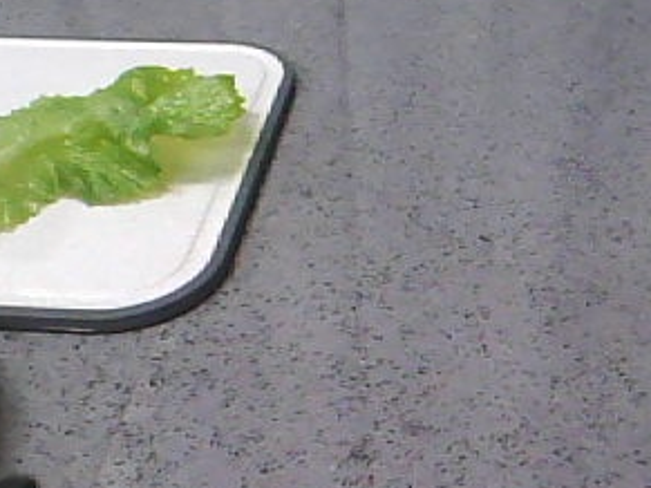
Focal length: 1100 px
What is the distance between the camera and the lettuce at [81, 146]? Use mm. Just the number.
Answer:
496
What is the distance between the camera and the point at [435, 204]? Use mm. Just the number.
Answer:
483
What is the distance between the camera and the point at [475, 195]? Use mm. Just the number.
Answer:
488
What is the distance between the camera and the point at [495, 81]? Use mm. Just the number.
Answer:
576
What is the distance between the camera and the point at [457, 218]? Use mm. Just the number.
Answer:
474
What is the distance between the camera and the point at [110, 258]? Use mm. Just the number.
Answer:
452
